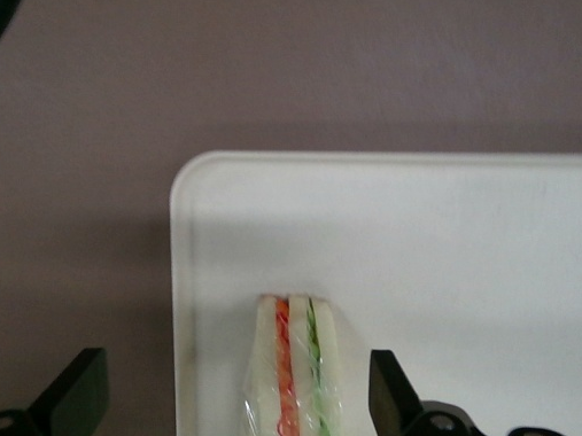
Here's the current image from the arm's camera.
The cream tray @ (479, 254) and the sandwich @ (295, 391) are 14.2 centimetres apart.
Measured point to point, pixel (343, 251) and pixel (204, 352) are 12.1 centimetres apart.
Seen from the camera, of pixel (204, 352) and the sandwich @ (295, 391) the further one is pixel (204, 352).
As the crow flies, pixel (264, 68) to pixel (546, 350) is 25.4 centimetres.
